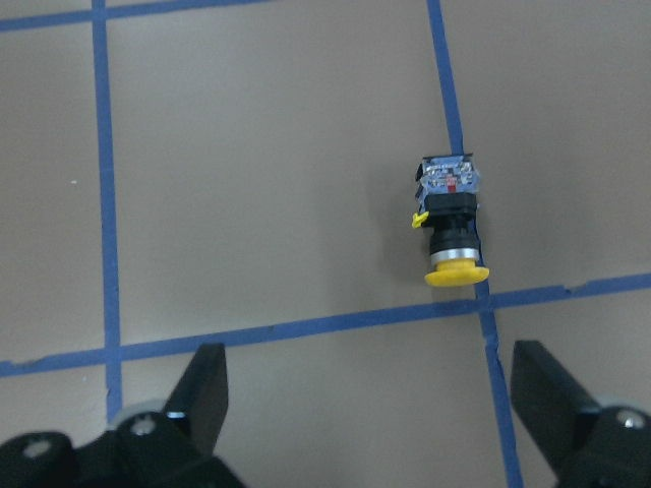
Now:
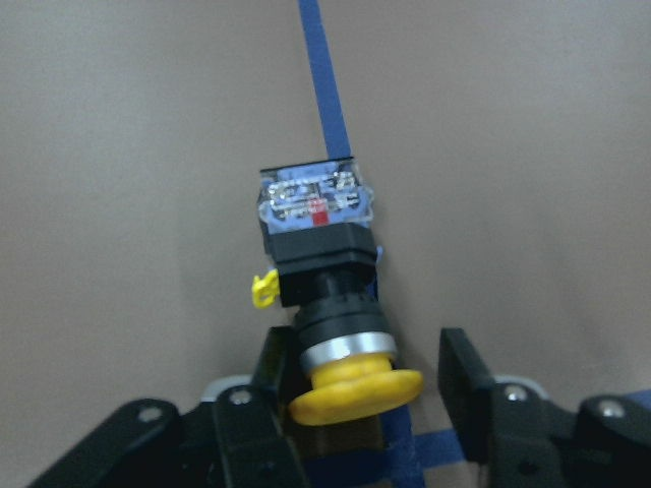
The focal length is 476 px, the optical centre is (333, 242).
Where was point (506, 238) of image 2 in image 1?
[550, 190]
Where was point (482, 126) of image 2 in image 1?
[544, 114]
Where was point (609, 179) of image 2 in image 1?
[620, 151]
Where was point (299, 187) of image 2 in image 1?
[442, 169]
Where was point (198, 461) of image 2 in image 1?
on the gripper
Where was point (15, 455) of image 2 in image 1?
[303, 296]
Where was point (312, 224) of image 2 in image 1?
[447, 191]
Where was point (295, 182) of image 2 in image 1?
[441, 166]
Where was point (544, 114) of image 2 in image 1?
[586, 104]
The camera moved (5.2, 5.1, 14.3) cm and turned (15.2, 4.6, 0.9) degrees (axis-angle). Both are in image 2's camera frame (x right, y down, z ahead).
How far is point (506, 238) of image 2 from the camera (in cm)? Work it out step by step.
In image 1: (550, 190)
Lens distortion: small
Without the rotation = (550, 190) rotated by (-15.2, -4.6, -0.9) degrees = (506, 314)
Shift in y = 314 - 238 = 76 px
Pixels from centre = 314 - 242 = 72 px
Depth = (focal length × move down - pixels from centre × move ahead) / shift = (476 × 5.1 - 72 × 14.3) / 76 = (2427.6 - 1029.6) / 76 = 1398 / 76 = 18.4 cm
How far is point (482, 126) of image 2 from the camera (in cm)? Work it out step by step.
In image 1: (544, 114)
Lens distortion: small
Without the rotation = (544, 114) rotated by (-15.2, -4.6, -0.9) degrees = (492, 242)
Shift in y = 242 - 126 = 116 px
Pixels from centre = 242 - 242 = 0 px
Depth = (focal length × move down - pixels from centre × move ahead) / shift = (476 × 5.1 - 0 × 14.3) / 116 = (2427.6 - 0) / 116 = 2427.6 / 116 = 20.9 cm
